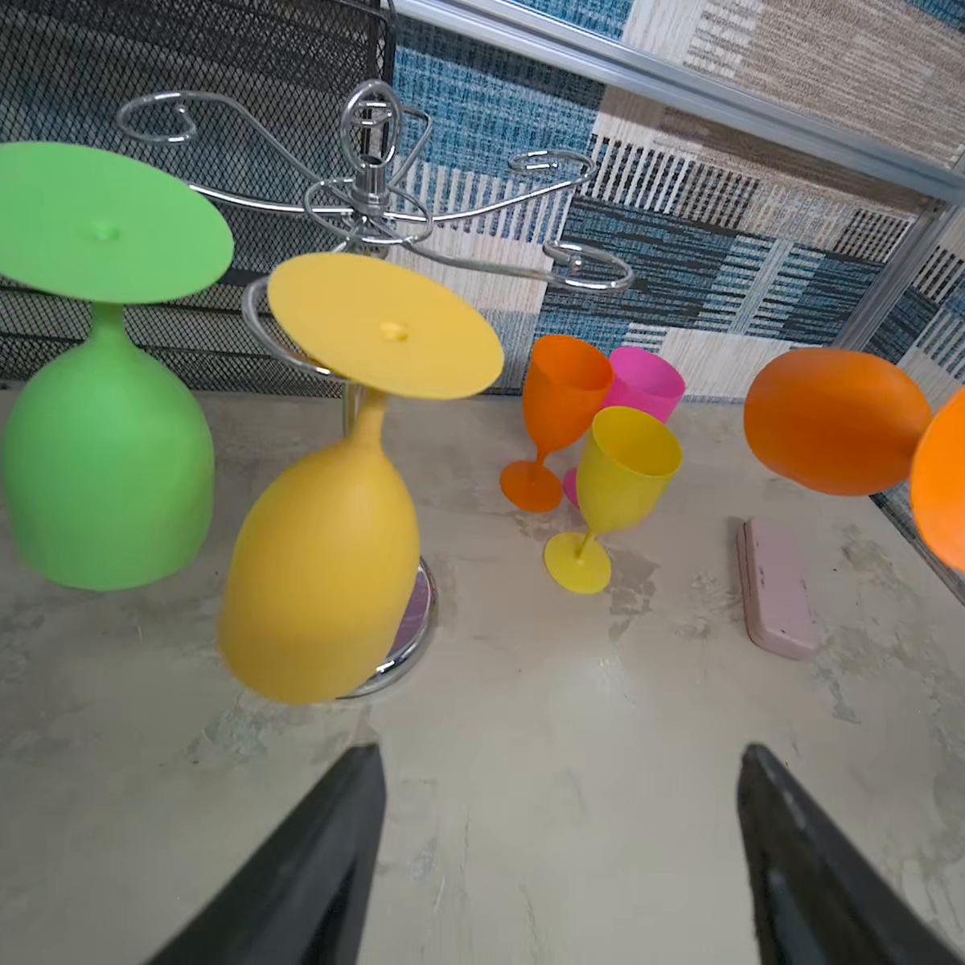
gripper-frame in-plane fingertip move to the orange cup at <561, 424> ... Right 1mm; down 112mm.
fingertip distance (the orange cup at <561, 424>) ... 438mm.
